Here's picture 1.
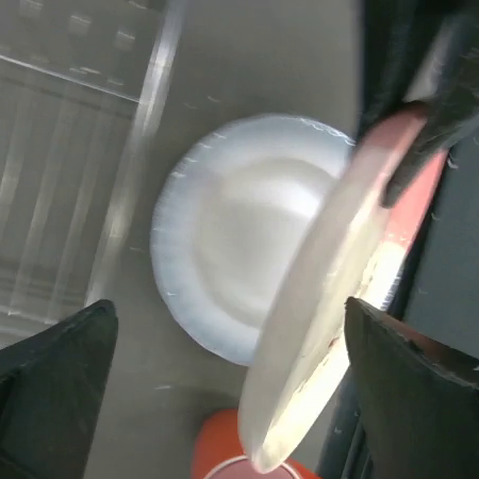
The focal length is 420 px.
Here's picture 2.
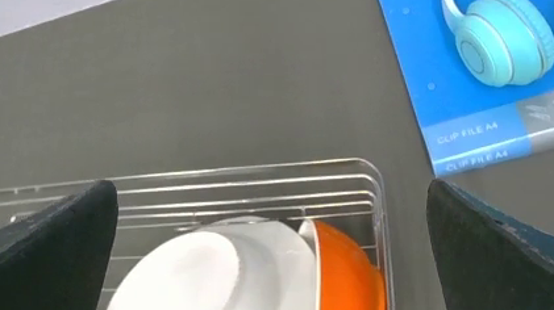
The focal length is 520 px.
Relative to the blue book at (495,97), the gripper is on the left.
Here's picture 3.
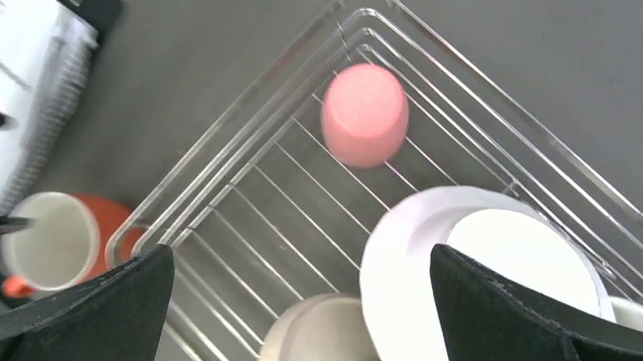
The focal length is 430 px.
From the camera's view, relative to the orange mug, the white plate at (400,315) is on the right.
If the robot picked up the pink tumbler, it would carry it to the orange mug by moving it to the left in the frame.
